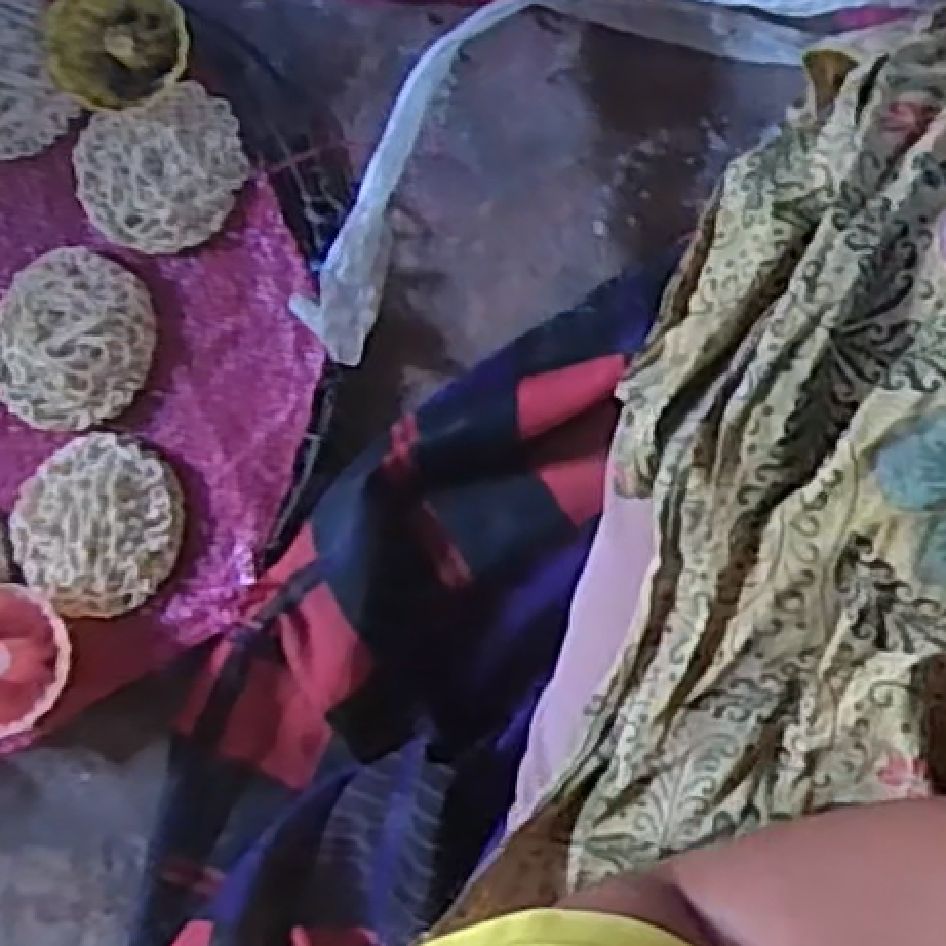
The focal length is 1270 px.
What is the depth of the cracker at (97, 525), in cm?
54.7
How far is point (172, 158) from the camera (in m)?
0.559
